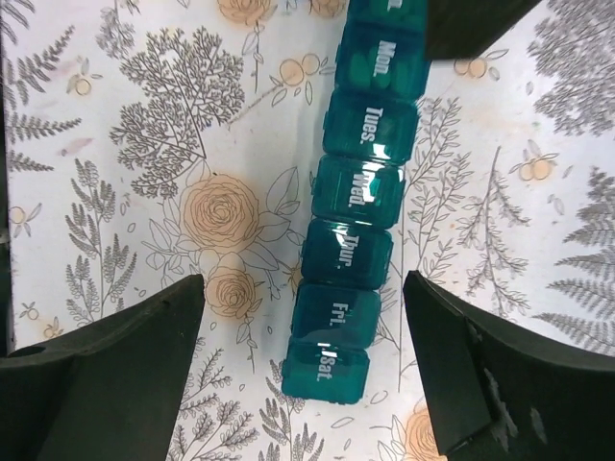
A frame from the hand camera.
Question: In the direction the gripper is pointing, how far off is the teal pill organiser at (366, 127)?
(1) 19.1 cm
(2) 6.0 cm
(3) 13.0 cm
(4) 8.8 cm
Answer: 2

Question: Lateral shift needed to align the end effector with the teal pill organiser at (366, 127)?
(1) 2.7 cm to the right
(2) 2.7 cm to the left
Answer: 1

